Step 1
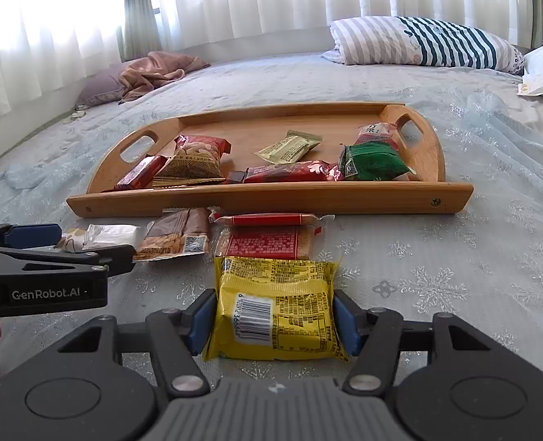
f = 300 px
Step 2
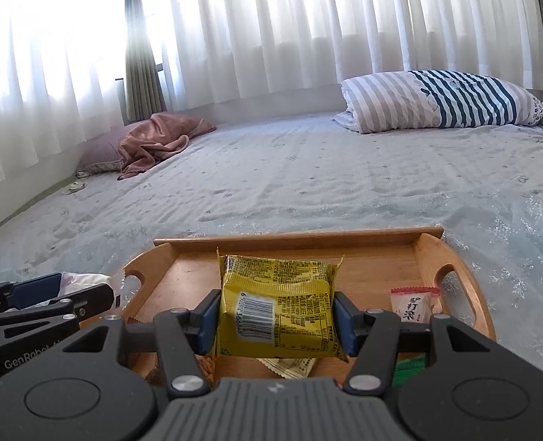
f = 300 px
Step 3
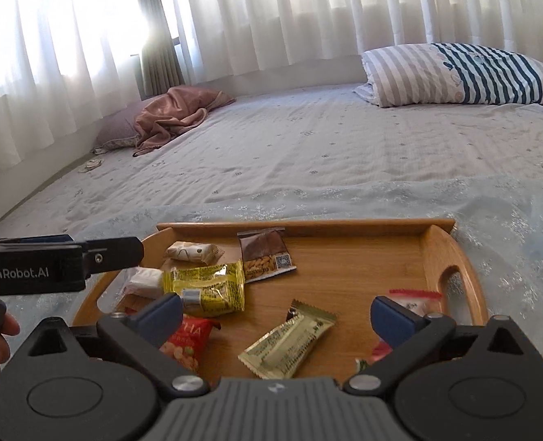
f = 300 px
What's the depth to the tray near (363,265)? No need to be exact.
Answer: 29 cm
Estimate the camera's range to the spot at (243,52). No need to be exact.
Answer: 143 cm
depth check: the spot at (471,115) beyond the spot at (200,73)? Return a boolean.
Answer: false
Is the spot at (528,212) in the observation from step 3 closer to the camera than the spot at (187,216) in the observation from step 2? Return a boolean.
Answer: true
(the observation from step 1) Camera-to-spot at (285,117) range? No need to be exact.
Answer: 43 cm
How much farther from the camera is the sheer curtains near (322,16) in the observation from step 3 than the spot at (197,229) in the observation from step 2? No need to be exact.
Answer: 76 cm
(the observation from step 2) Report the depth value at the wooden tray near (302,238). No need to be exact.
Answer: 36 cm
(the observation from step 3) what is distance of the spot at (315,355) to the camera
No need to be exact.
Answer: 21 cm
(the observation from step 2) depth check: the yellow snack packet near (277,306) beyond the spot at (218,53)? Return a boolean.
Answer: false
